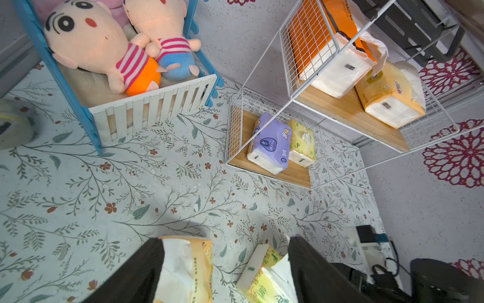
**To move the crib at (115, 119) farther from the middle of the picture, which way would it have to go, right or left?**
Left.

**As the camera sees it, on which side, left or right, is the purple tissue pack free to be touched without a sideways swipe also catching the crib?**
Right.

